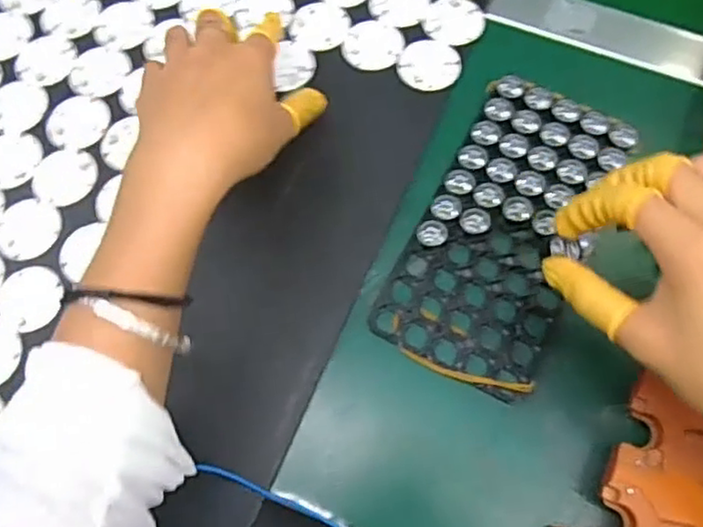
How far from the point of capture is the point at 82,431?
27.3 centimetres

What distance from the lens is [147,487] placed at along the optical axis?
29.9cm

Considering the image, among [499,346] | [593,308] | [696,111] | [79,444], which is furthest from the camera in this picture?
[696,111]

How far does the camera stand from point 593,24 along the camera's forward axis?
47.0 centimetres

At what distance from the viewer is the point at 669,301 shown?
28.0 centimetres

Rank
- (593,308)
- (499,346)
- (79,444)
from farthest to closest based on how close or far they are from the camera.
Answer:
1. (499,346)
2. (593,308)
3. (79,444)

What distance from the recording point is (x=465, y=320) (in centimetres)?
40.2

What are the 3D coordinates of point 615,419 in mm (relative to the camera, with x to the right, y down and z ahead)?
(150, 88, 379)

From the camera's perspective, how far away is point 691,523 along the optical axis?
0.342m

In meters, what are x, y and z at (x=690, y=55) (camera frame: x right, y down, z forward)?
(0.234, -0.144, 0.462)

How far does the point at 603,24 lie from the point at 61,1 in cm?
38.5

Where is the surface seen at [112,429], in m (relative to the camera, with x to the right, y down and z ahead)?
(-0.098, 0.068, 0.275)

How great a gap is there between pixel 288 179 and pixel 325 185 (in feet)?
0.082

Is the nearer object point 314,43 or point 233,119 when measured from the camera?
point 233,119

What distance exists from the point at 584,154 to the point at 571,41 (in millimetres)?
95

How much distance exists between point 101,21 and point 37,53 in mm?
49

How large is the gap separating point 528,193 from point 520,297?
66 mm

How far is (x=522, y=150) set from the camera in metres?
0.427

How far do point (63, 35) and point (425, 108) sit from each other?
0.259m

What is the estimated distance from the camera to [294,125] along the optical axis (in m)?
0.373

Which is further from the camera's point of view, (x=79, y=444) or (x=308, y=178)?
(x=308, y=178)

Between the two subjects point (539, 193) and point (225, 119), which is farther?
point (539, 193)

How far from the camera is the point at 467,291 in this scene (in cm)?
40.9
